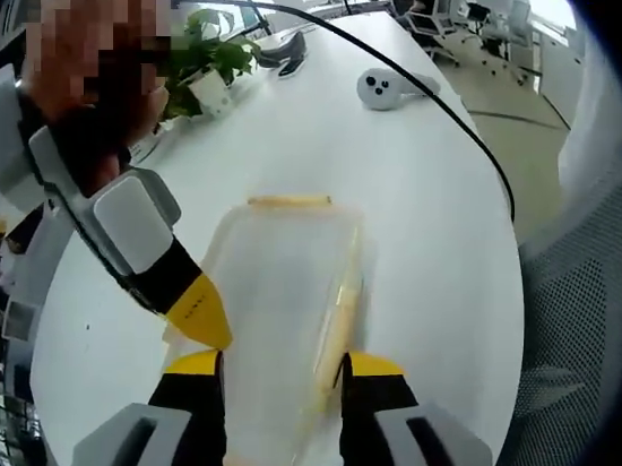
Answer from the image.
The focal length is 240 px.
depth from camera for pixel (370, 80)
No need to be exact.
Seen from the camera, pixel (370, 80) lies at a depth of 0.29 m.

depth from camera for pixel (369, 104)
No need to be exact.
Seen from the camera, pixel (369, 104) lies at a depth of 0.31 m.

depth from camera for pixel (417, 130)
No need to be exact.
Seen from the camera, pixel (417, 130) lies at a depth of 0.27 m.

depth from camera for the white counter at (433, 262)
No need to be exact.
Seen from the camera, the white counter at (433, 262) lies at a depth of 0.18 m.

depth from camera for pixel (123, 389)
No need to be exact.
Seen from the camera, pixel (123, 389) lies at a depth of 0.19 m.

